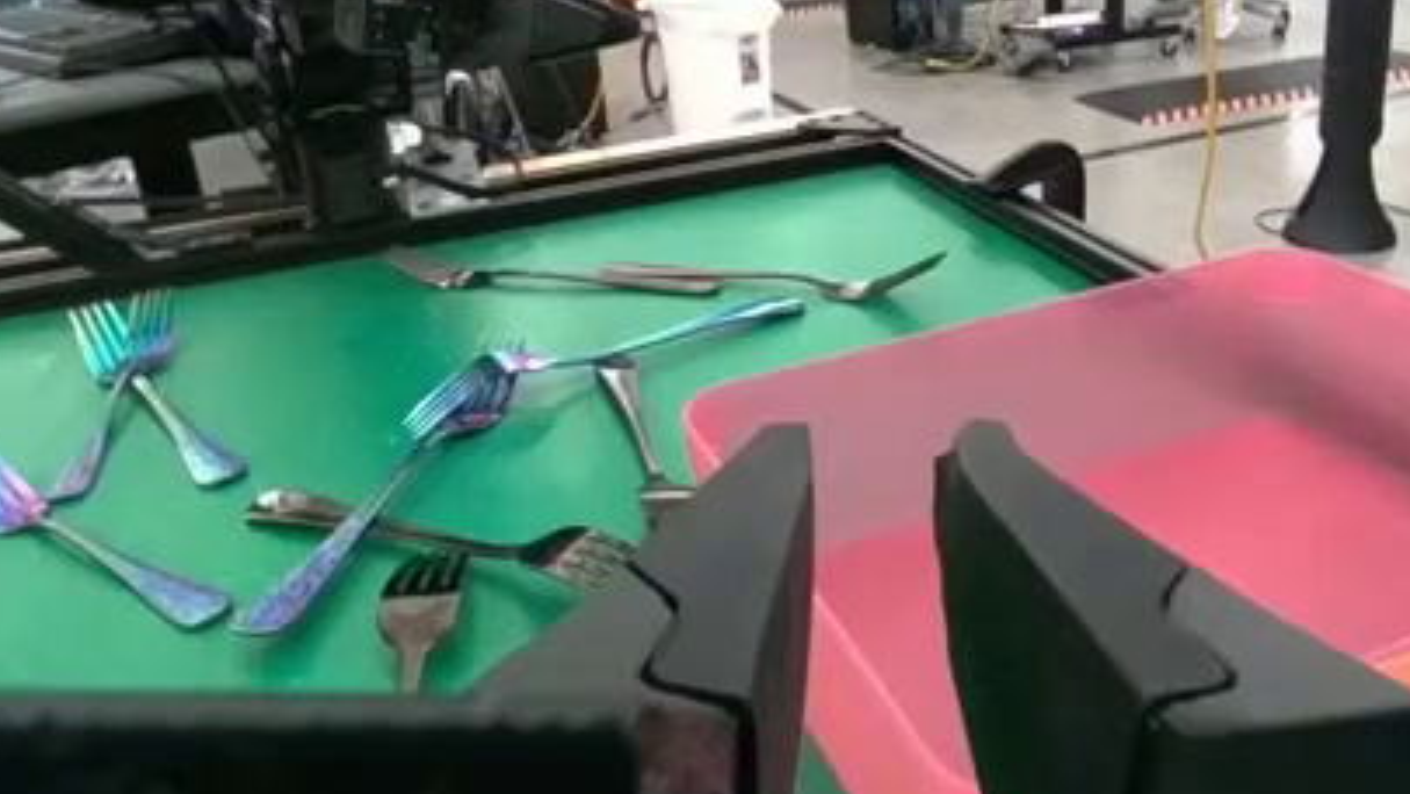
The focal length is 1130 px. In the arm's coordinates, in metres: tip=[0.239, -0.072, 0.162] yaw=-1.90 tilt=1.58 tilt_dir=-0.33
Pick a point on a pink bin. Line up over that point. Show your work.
Pink bin: pixel (1390, 461)
Spot straight below the gripper: below the image
Error right in the image ≈ 0.190 m
Error up in the image ≈ 0.244 m
Image right, in the arm's axes = (cos(yaw), sin(yaw)) = (cos(-1.90), sin(-1.90)) = (-0.323, -0.946)
Image up, in the arm's axes = (-sin(yaw), cos(yaw)) = (0.946, -0.323)
Move = error right × image right + error up × image up = 0.190 × (-0.323, -0.946) + 0.244 × (0.946, -0.323) = (0.169, -0.259) m
Target = tip + move = (0.239, -0.072) + (0.169, -0.259) = (0.408, -0.331) m
Length of the move = √(0.169² + (-0.259)²) = 0.309 m
Already lined up (within 0.02 m)? 0.309 ≥ 0.02, so no
